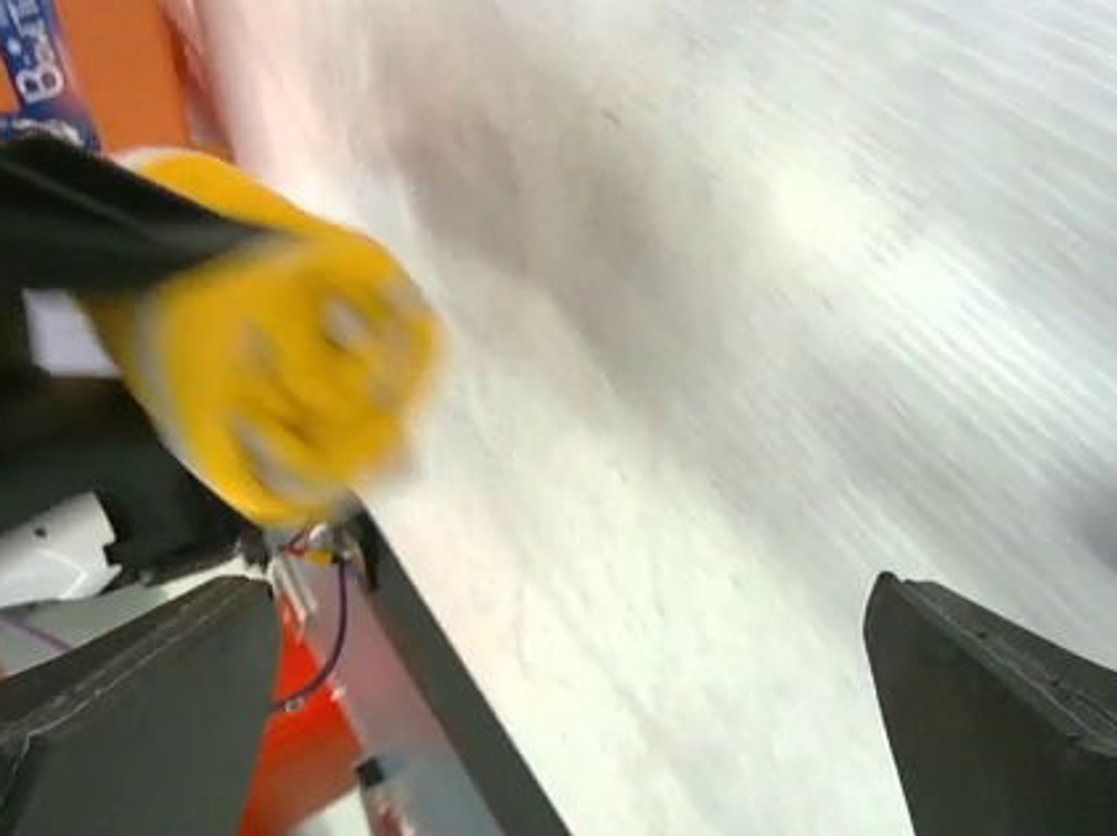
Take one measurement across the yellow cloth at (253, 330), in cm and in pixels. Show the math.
True size ≈ 6.1 cm
Edges: (185, 460), (314, 217)
Apparent size = √((314 - 185)² + (460 - 217)²) = 275 px
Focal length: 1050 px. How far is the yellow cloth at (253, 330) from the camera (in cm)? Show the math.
Depth = focal length × true size / apparent size = 1050 × 6.1 / 275 = 23.3 cm
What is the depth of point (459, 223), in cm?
31.3
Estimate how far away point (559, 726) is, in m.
0.421
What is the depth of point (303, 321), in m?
0.218
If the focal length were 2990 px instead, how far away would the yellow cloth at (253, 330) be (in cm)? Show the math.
Depth = focal length × true size / apparent size = 2990 × 6.1 / 275 = 66.3 cm
